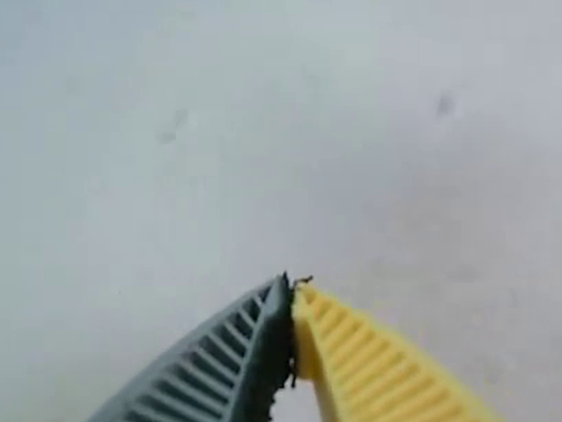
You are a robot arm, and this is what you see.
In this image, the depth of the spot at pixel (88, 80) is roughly thirty-nine centimetres.
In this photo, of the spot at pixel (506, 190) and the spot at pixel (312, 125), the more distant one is the spot at pixel (312, 125).
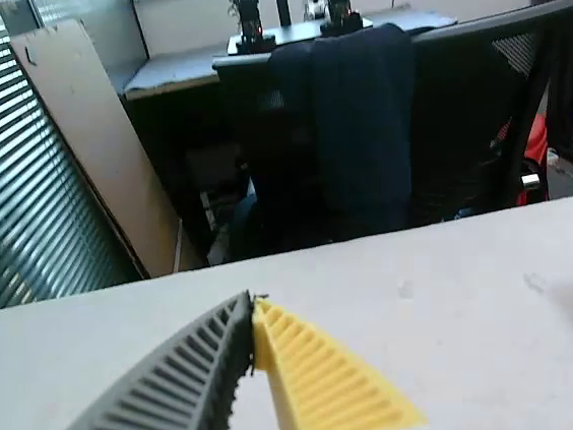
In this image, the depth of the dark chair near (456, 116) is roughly sixty-five centimetres.
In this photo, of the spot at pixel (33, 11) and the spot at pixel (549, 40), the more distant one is the spot at pixel (33, 11).
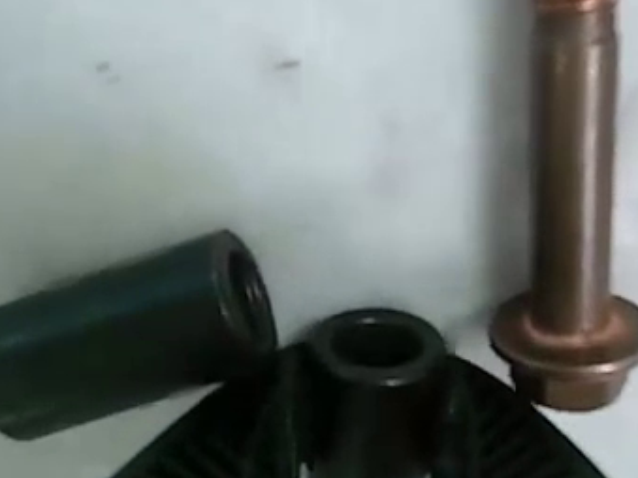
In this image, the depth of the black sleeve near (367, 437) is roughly twelve centimetres.
